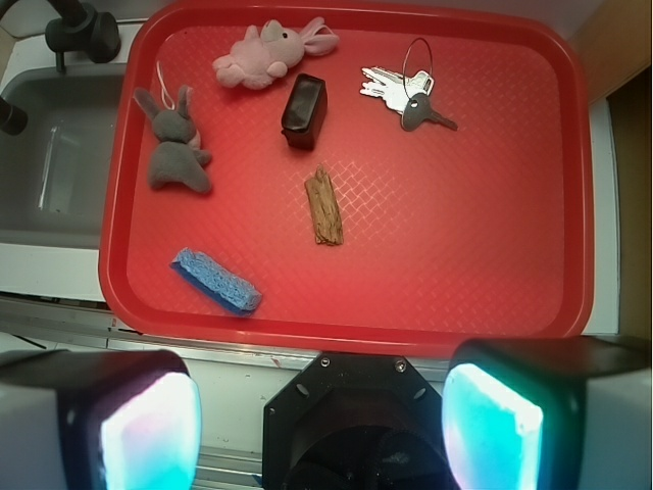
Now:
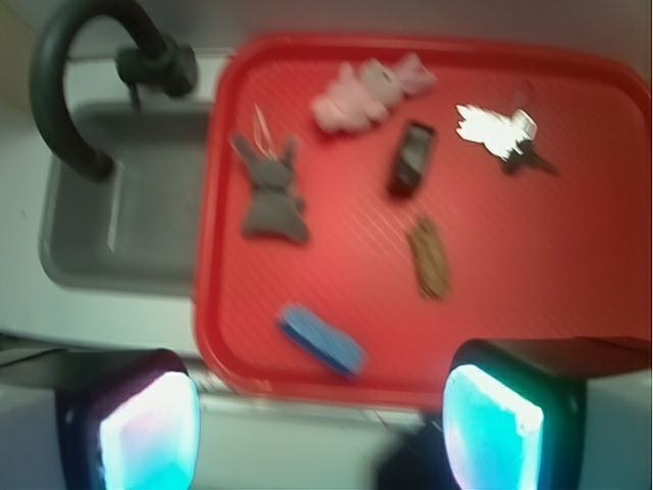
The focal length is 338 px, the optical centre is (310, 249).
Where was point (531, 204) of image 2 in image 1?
[426, 157]
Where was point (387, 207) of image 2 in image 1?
[286, 159]
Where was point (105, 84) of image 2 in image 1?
[40, 56]
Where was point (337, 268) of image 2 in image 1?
[237, 217]
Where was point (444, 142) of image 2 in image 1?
[345, 98]
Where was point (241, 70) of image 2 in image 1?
[155, 34]
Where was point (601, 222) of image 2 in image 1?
[499, 174]
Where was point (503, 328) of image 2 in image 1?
[395, 274]
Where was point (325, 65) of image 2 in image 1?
[236, 28]
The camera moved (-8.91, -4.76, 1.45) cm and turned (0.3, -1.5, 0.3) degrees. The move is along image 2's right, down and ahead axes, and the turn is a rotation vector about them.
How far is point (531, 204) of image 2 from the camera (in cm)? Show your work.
In image 1: (426, 157)
Lens distortion: too large to triangulate
Depth by eye ≈ 31.3 cm
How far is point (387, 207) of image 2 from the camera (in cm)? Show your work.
In image 1: (286, 159)
Lens distortion: small
Corrected for the turn = (286, 159) rotated by (-0.3, 1.5, -0.3) degrees = (294, 161)
Parallax in x = 294 - 387 = -93 px
Pixels from centre = 294 - 310 = -16 px
Depth = (focal length * move right - pixels from centre * move ahead) / parallax = (338 * (-8.91) - (-16) * 1.45) / (-93) = (-3011.58 - (-23.2)) / (-93) = -2988.38 / (-93) = 32.1 cm
